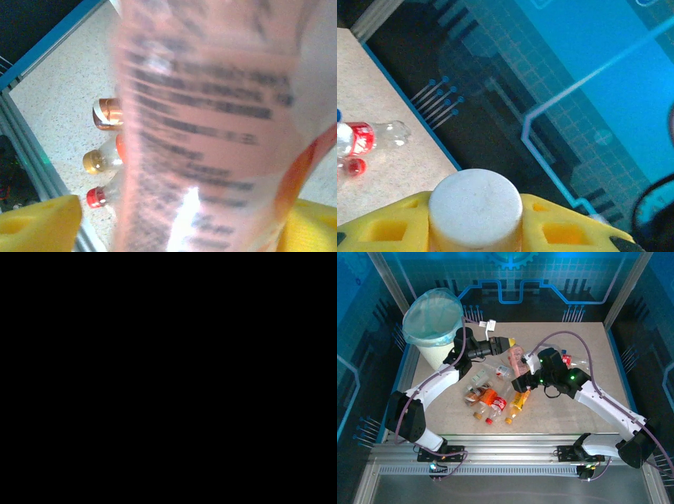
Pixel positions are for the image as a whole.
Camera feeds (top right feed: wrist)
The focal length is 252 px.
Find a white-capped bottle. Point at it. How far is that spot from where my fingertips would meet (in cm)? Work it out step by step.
Where the fingertips would meet: pixel (475, 208), depth: about 9.3 cm
White-capped bottle: pixel (475, 210), depth: about 7.8 cm
Ahead = object depth - fingertip depth = 7.8 - 9.3 = -1.5 cm
Right of the fingertips: about 0.0 cm
Down from the fingertips: about -0.5 cm
Distance = sqrt(ahead^2 + right^2 + down^2) = sqrt((-1.5)^2 + 0.0^2 + (-0.5)^2) = 1.6 cm
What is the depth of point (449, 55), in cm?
71.0
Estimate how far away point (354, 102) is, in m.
0.57
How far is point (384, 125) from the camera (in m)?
0.51
